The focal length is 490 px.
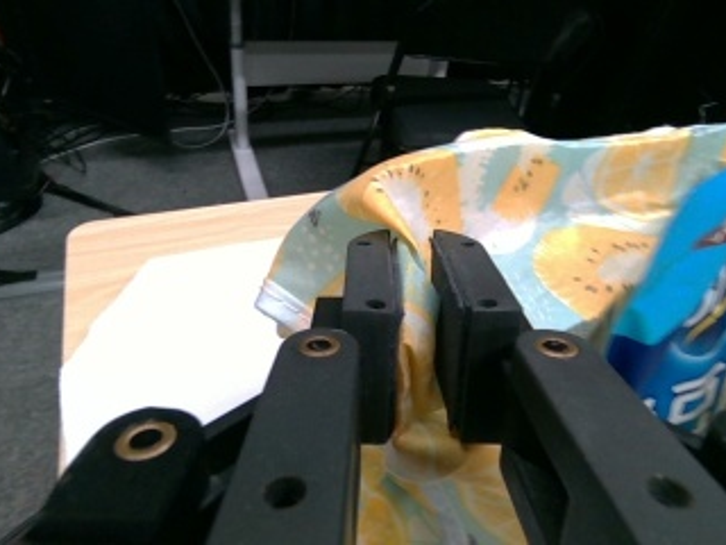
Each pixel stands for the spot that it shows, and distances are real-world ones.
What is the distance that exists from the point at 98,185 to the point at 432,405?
69.51 inches

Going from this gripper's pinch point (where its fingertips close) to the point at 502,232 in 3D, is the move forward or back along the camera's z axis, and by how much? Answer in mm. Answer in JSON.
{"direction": "forward", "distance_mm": 49}

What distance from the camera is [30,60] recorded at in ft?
5.427

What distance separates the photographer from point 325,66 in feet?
5.628

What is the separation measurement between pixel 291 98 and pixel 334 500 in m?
2.301

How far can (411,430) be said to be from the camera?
0.098 m

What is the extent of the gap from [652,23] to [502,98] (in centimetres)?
42.2

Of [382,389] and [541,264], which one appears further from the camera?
[541,264]

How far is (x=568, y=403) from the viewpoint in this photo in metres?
0.062

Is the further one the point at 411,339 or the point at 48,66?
the point at 48,66

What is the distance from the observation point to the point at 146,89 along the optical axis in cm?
155.5

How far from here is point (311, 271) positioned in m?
0.149

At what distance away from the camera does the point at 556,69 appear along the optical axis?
1.128 metres

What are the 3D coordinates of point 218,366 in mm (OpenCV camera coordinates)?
(-106, 70, 369)

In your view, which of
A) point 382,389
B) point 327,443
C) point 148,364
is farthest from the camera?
point 148,364

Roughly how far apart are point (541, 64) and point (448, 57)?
22.6 cm

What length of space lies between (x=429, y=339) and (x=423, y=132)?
1156 mm

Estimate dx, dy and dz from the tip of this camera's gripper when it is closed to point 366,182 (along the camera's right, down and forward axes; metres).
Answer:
(-0.012, -0.026, 0.020)

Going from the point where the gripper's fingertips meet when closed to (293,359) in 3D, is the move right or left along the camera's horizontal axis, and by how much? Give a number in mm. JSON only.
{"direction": "left", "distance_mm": 23}

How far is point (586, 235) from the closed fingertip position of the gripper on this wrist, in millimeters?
84

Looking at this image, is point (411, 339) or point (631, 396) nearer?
point (631, 396)

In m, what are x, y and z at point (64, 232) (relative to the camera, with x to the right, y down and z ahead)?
(-0.849, -0.113, 1.423)

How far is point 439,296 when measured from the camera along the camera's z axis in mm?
101

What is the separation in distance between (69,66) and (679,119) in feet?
6.137

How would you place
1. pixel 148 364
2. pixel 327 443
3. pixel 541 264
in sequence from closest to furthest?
1. pixel 327 443
2. pixel 541 264
3. pixel 148 364

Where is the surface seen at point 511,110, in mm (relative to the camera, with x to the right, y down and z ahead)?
(406, -442, 1327)

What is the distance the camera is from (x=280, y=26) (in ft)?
6.256
